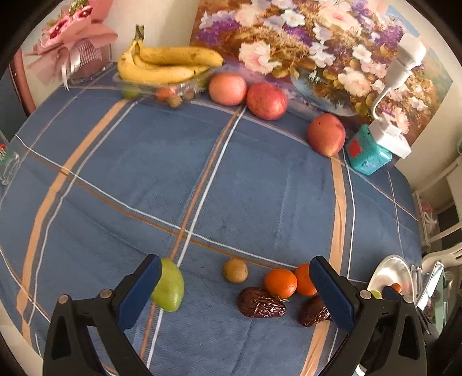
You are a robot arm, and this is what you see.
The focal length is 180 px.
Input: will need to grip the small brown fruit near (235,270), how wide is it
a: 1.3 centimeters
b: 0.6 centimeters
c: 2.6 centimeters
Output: c
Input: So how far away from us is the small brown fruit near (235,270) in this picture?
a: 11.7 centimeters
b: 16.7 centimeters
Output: b
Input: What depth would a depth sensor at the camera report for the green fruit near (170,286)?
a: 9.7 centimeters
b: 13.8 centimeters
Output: b
